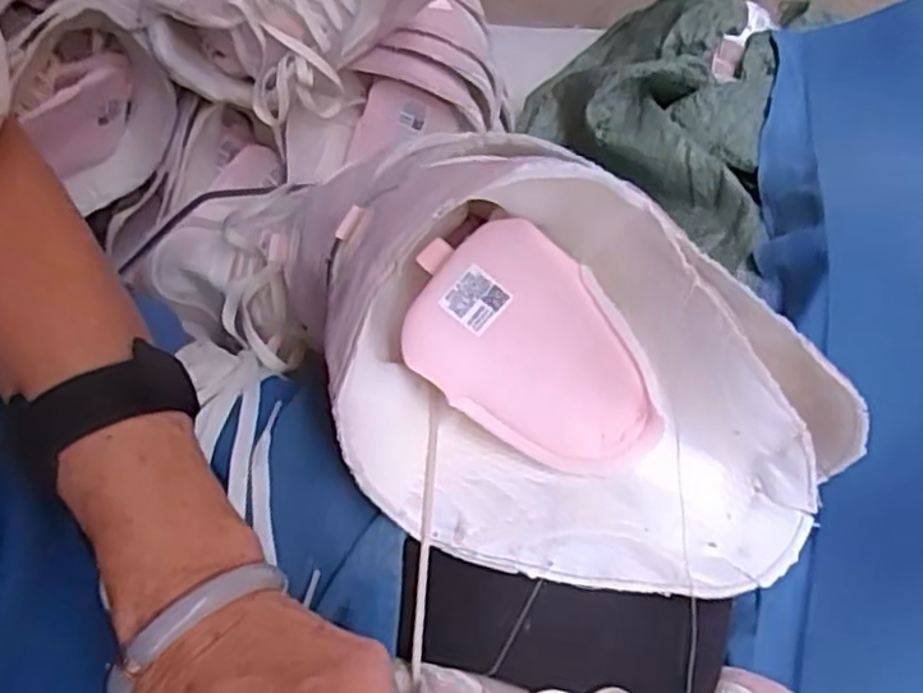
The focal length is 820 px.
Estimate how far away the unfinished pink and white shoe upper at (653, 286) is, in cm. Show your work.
Opposite edges: (329, 399), (862, 399)
Actual span: about 21.7 cm
Span in the image = 862 - 329 = 533 px
Distance = focal length * actual span / span in the image = 820 * 21.7 / 533 = 33.4 cm
